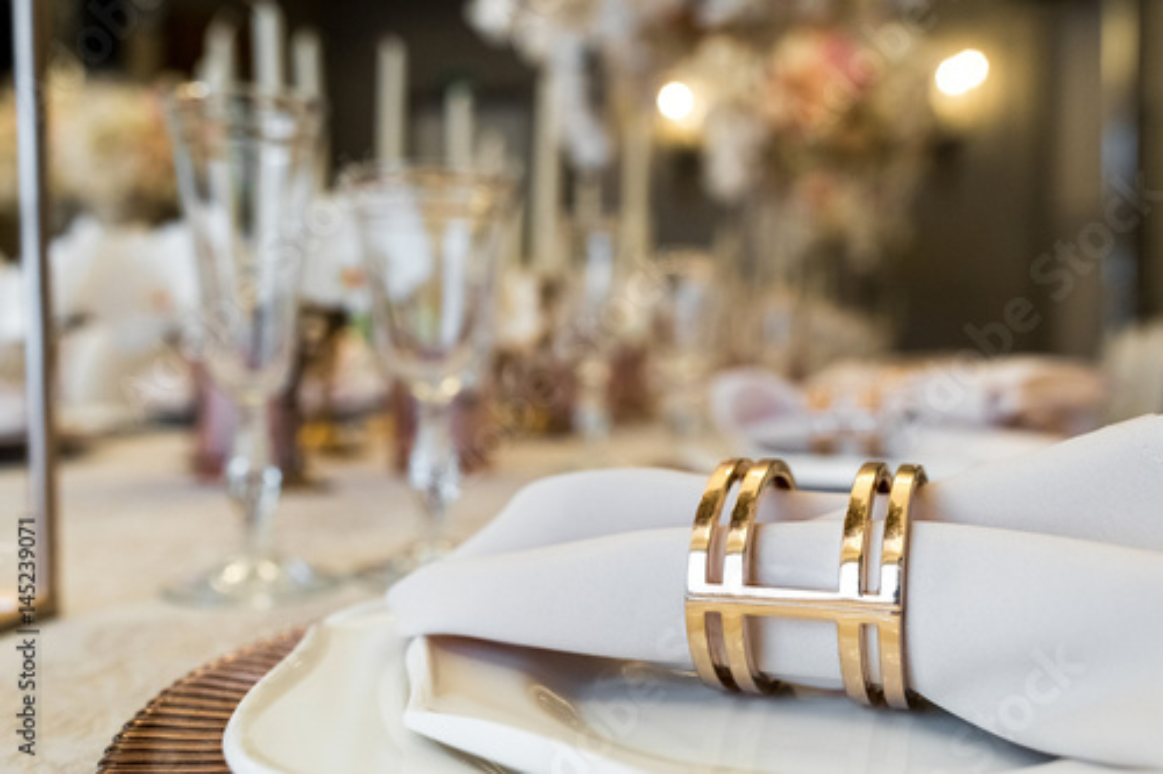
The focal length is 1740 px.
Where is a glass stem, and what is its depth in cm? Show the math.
Pixel: (254, 479)
Edge pixels: (250, 400), (257, 559)
Size in pixels = √((257 − 250)² + (559 − 400)²) = 159 px
Real size ≈ 5.8 cm
Distance = focal length × real size ÷ size in pixels = 1740 × 5.8 ÷ 159 = 63.5 cm
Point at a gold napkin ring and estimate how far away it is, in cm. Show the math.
Pixel: (843, 605)
Edge pixels: (687, 579), (905, 586)
Size in pixels = √((905 − 687)² + (586 − 579)²) = 218 px
Real size ≈ 5.3 cm
Distance = focal length × real size ÷ size in pixels = 1740 × 5.3 ÷ 218 = 42.3 cm
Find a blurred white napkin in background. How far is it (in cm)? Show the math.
Pixel: (912, 407)
Edge pixels: (712, 412), (1103, 403)
Size in pixels = √((1103 − 712)² + (412 − 403)²) = 391 px
Real size ≈ 20.4 cm
Distance = focal length × real size ÷ size in pixels = 1740 × 20.4 ÷ 391 = 90.8 cm
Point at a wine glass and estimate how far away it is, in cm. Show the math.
Pixel: (245, 303)
Edge pixels: (240, 89), (254, 605)
Size in pixels = √((254 − 240)² + (605 − 89)²) = 516 px
Real size ≈ 19.0 cm
Distance = focal length × real size ÷ size in pixels = 1740 × 19.0 ÷ 516 = 64.1 cm
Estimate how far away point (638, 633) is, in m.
0.44
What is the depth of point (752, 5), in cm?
113.6
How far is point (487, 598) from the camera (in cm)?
45.2
